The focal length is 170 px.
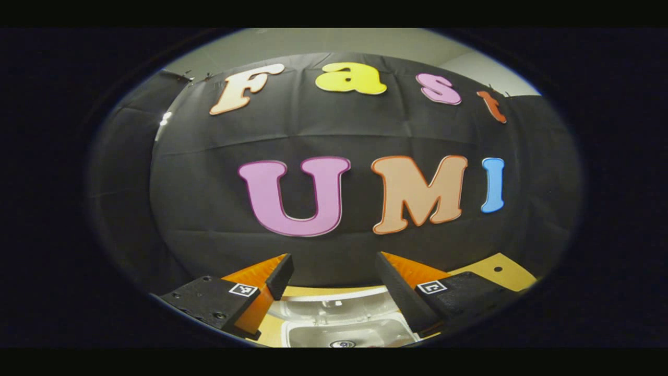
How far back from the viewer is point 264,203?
1.489 feet

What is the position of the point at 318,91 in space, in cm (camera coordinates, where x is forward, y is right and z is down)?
(44.3, -5.0, -36.1)

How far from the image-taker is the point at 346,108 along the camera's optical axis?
43.9 cm

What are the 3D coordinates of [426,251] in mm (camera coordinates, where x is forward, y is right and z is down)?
(495, 336, 255)

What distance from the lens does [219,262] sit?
458 mm

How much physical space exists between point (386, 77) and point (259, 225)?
71.8 cm

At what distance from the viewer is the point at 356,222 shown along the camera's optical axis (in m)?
0.467

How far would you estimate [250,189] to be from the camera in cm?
44.7

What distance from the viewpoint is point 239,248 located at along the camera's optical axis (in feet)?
1.523

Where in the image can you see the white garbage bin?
[344,328]

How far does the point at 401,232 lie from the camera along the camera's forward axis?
0.477 m

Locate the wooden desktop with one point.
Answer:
[501, 271]

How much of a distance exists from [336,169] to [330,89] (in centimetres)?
31.0

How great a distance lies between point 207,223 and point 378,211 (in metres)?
0.574

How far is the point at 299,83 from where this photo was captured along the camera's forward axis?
443mm

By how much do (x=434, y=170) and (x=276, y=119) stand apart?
51.3 centimetres
